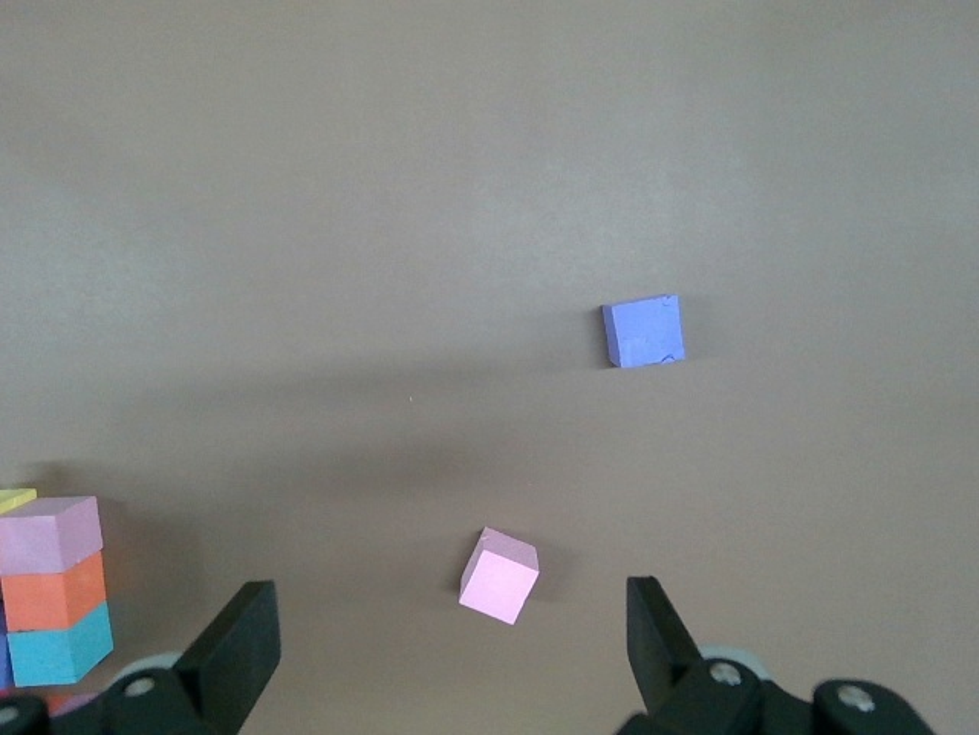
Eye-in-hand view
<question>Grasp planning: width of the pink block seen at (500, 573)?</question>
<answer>I'd say 6.5 cm.</answer>
